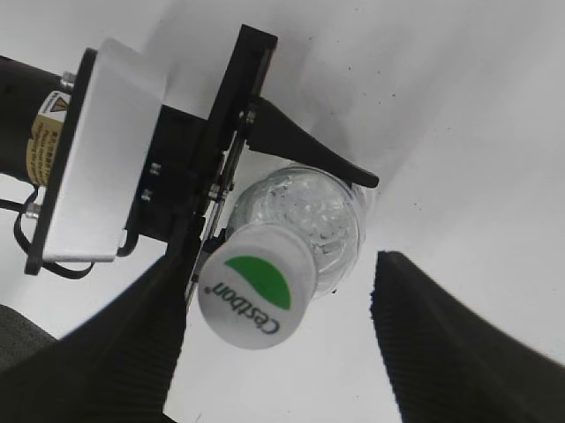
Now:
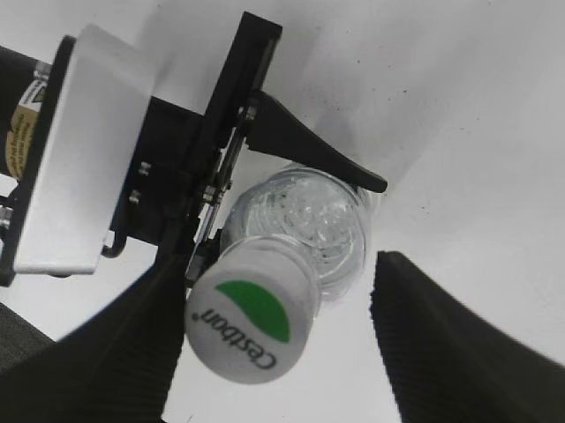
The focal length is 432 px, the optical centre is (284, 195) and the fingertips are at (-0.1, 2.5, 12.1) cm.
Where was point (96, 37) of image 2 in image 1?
[114, 49]
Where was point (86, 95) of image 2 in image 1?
[107, 102]
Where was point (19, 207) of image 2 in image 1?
[48, 201]
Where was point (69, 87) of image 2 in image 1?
[92, 94]
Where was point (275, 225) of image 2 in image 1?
[276, 221]
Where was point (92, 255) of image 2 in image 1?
[113, 243]
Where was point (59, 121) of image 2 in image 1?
[84, 124]
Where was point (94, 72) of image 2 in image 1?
[114, 81]
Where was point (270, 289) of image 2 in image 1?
[273, 263]
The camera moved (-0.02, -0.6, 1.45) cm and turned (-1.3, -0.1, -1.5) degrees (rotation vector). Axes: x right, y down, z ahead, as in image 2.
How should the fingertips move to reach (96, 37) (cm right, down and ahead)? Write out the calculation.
Match in image 1: (114, 49)
Lens distortion: small, but the parallax is too slight for a reliable depth
Depth by eye ≈ 11.0 cm
Right of the camera = (x - centre x) * depth / focal length = (96 - 284) * 11.0 / 432 = -4.8 cm
Down from the camera = (y - centre y) * depth / focal length = (37 - 195) * 11.0 / 432 = -4.0 cm
From the fingertips = (right, down, depth) - fingertips = (-4.8, -4.0, 11.0) - (-0.1, 2.5, 12.1) = (-4.7, -6.5, -1.1) cm
Would the fingertips close on that exact spot? no
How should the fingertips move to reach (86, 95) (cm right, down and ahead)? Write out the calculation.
Match in image 1: (107, 102)
Lens distortion: small
Without the rotation = (107, 102) rotated by (1.3, 0.1, 1.5) degrees = (110, 87)
Parallax in x = 110 - 86 = 24 px
Pixels from centre = 110 - 284 = -174 px
Depth = (focal length * move right - pixels from centre * move ahead) / parallax = (432 * (-0.02) - (-174) * 1.45) / 24 = (-8.64 - (-252.3)) / 24 = 243.66 / 24 = 10.2 cm
Right of the camera = (x - centre x) * depth / focal length = (86 - 284) * 10.2 / 432 = -4.7 cm
Down from the camera = (y - centre y) * depth / focal length = (95 - 195) * 10.2 / 432 = -2.4 cm
From the fingertips = (right, down, depth) - fingertips = (-4.7, -2.4, 10.2) - (-0.1, 2.5, 12.1) = (-4.6, -4.9, -1.9) cm
Would the fingertips close on that exact spot? no
